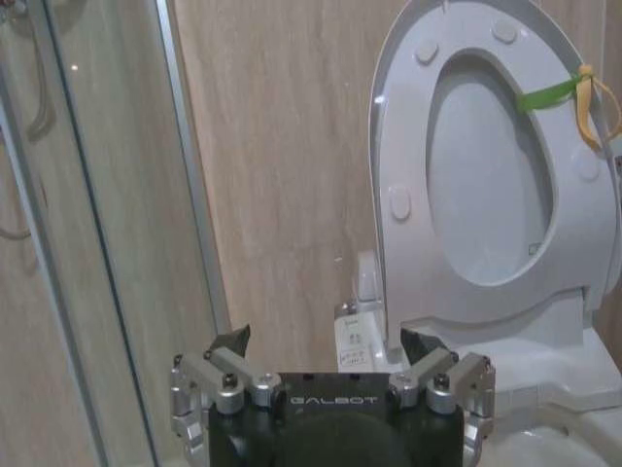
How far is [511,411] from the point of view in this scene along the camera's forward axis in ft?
1.646

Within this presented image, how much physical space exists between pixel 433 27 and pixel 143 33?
677 millimetres

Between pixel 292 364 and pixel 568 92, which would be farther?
pixel 292 364

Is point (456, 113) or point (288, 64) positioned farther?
point (288, 64)

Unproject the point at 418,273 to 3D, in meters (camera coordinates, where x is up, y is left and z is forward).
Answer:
(-0.043, -0.173, 0.527)

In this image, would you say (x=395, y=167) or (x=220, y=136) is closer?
(x=395, y=167)

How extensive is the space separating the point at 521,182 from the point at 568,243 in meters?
0.114

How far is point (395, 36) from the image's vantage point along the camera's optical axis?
56.9 centimetres

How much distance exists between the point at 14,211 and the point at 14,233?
5.7 centimetres

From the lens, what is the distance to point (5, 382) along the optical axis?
37.65 inches

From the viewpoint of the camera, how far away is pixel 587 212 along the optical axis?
49.8 cm

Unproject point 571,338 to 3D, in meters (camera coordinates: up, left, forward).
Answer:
(-0.122, -0.425, 0.514)

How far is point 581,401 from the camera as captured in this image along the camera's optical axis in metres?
0.474

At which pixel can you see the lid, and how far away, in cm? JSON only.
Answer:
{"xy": [481, 186], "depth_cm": 58.3}

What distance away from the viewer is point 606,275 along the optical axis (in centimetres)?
50.2

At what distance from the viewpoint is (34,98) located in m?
0.813

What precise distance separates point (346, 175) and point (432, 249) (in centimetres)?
38.6

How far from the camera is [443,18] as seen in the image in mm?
558
